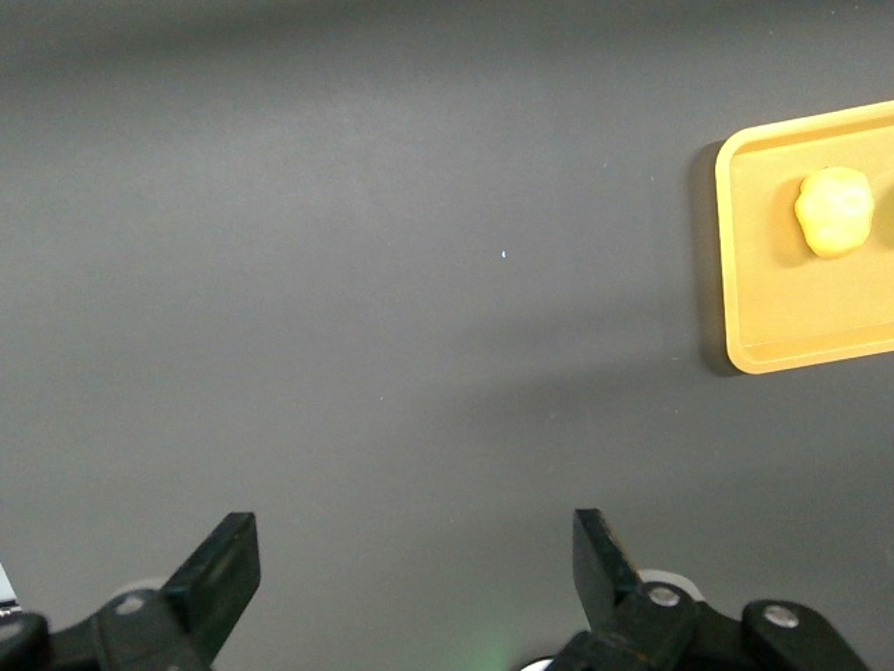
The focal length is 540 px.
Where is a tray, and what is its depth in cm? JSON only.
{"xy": [748, 299], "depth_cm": 60.9}
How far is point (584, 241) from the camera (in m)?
0.598
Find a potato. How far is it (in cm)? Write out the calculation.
Pixel: (837, 210)
Opposite edges: (821, 170), (852, 250)
Span in pixels = sqrt((852 - 821)^2 + (250 - 170)^2) = 86 px
Actual span ≈ 9.1 cm
Distance = focal length * actual span / span in pixels = 540 * 9.1 / 86 = 57.1 cm
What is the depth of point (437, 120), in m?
0.570
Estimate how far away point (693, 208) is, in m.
0.589
